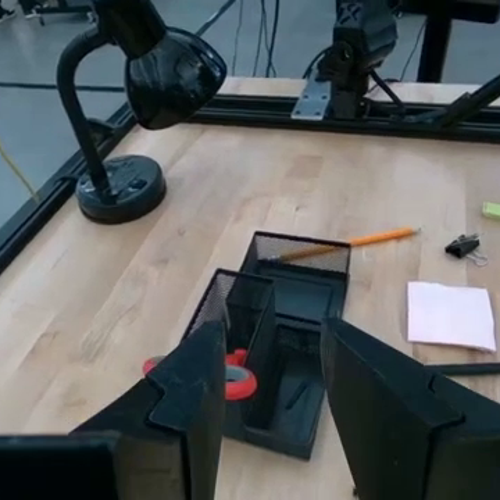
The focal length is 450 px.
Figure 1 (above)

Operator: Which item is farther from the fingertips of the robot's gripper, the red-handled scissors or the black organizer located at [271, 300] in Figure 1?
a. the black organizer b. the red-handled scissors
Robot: a
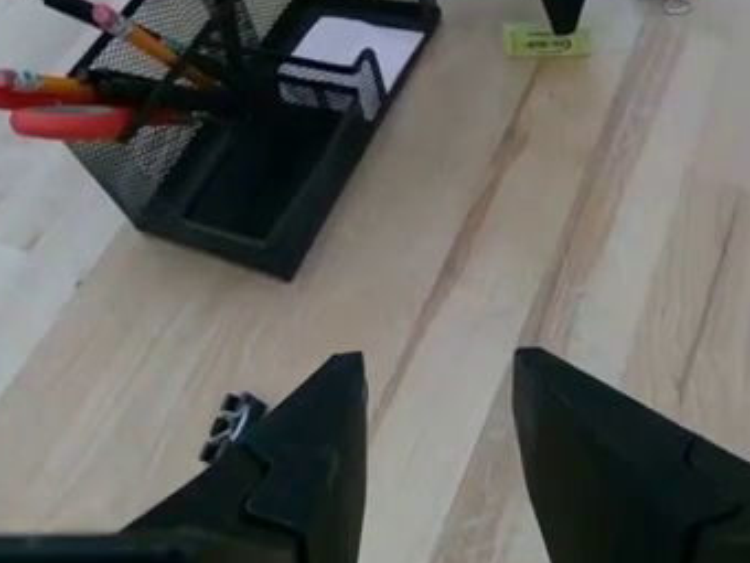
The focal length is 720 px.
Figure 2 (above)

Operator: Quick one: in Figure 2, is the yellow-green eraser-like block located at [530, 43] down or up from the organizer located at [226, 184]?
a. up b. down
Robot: a
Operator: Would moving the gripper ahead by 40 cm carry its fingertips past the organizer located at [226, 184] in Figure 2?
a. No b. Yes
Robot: b
